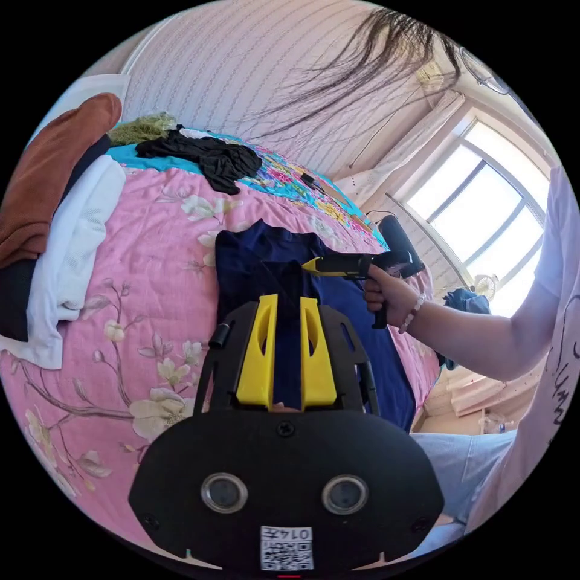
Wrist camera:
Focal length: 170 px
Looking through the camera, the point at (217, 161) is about 47.8 cm away.
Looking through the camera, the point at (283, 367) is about 23.2 cm away.
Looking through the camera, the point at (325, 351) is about 8.0 cm away.
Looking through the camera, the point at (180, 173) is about 36.1 cm away.
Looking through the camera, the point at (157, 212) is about 25.2 cm away.
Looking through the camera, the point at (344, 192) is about 163.8 cm away.
